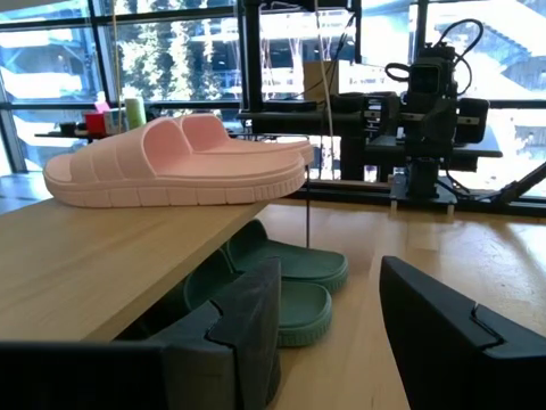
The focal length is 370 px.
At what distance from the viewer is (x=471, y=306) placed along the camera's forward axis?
67 millimetres

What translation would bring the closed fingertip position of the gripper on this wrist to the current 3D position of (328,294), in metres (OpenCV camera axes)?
(0.040, 0.073, 0.271)

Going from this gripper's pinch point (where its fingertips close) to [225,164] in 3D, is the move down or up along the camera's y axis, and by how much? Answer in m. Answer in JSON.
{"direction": "up", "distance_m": 0.057}

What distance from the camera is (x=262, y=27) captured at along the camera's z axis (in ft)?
3.679

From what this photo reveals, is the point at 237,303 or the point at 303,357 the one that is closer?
the point at 237,303

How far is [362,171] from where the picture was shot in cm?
104.0

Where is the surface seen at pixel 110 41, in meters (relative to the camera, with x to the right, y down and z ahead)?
(-1.400, -1.415, 3.286)

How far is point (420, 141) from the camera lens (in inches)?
26.24

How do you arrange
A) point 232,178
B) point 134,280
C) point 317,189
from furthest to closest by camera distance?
point 317,189 > point 232,178 > point 134,280

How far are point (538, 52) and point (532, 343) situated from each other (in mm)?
2900

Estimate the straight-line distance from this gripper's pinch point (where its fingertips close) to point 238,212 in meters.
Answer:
0.193

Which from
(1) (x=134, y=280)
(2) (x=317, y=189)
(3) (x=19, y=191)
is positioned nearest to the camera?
(1) (x=134, y=280)

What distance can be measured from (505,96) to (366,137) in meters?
1.918

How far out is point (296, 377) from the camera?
0.306 metres

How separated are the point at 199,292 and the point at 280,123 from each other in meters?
0.770

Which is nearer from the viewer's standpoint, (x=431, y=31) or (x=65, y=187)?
(x=65, y=187)

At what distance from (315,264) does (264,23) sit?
95.1 centimetres

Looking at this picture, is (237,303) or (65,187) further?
(65,187)

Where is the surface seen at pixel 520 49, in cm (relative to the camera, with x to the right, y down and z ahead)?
(158.9, -99.9, 224.4)

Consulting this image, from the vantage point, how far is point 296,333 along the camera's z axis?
343 millimetres

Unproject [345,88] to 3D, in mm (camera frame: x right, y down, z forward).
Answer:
(256, -411, 1285)

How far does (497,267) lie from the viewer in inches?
18.59

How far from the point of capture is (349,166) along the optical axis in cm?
104.4

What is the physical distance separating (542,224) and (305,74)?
0.874 m

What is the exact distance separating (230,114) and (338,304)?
3.034 meters

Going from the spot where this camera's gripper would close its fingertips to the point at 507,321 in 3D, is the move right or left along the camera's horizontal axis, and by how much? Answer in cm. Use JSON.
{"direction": "right", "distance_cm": 2.3}

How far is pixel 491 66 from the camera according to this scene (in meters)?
2.316
